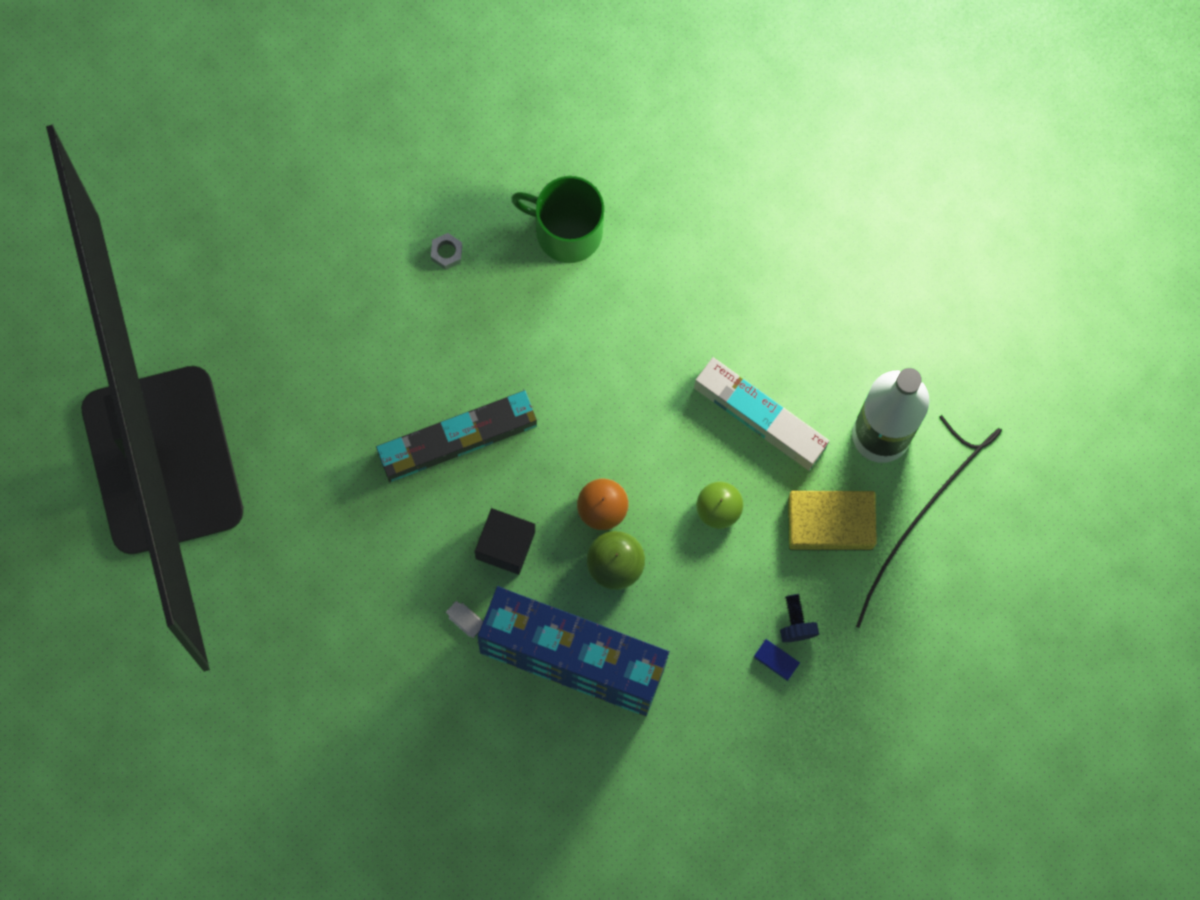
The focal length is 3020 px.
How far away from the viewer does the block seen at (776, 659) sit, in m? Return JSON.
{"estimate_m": 3.79}
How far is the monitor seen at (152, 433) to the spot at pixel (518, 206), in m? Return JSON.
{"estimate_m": 0.55}
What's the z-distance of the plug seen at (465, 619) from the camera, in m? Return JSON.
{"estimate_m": 3.80}
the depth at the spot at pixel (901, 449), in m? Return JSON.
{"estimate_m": 3.81}
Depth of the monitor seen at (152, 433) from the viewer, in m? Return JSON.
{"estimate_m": 3.84}
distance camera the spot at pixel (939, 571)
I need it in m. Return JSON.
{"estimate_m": 3.84}
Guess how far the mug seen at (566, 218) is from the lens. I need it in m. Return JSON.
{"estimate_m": 3.92}
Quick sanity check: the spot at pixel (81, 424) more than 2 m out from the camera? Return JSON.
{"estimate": true}
